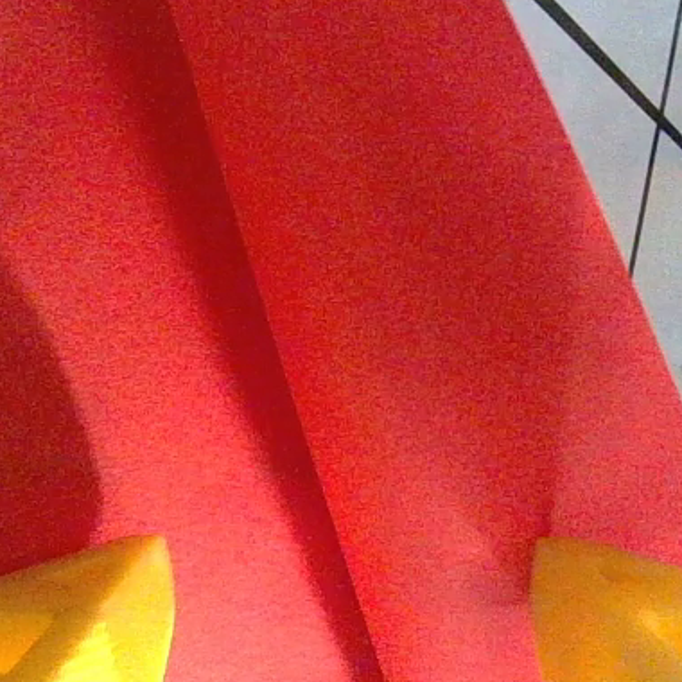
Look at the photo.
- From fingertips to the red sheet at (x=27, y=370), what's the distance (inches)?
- The gap is 1.9 in.
